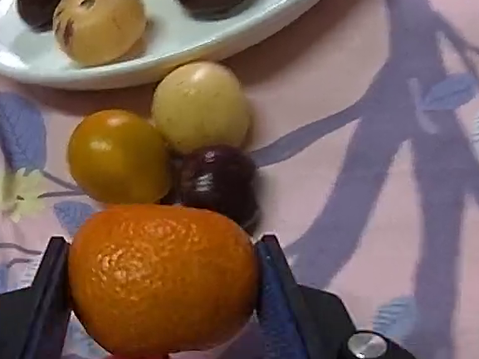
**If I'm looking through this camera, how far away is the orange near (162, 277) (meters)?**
Somewhere near 0.101 meters.

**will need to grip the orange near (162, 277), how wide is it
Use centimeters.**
4.1 centimeters or so.

